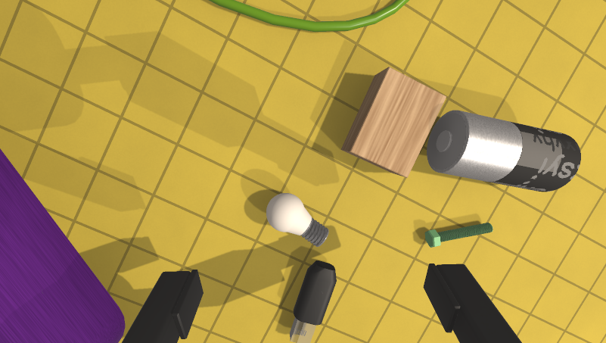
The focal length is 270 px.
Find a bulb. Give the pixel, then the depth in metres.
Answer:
(294, 219), 0.137 metres

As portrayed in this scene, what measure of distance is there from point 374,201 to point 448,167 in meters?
0.04

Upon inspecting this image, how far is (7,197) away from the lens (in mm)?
127

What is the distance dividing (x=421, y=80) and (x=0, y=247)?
8.50 inches

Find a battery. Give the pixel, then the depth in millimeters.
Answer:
(502,152), 129 millimeters

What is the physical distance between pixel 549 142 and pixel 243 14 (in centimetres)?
16.5

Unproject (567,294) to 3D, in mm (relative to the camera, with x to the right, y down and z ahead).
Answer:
(176, 82, 183)

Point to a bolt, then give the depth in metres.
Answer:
[456, 233], 0.161 metres

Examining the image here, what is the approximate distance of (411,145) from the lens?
5.44 inches

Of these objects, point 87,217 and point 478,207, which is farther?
point 478,207

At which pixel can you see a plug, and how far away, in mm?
(312, 301), 151 mm

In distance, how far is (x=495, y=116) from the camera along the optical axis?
0.16m

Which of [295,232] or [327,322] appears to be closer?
[295,232]

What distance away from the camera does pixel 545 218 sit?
174 millimetres

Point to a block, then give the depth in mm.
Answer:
(393, 122), 136 mm

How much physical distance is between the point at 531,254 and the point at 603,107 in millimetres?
100

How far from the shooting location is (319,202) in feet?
0.52

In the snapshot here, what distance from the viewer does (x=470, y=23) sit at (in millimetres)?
153

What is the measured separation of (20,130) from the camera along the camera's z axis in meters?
0.14

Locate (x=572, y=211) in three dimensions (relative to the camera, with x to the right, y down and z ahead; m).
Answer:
(0.172, 0.026, 0.175)

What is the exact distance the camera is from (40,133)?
138 mm
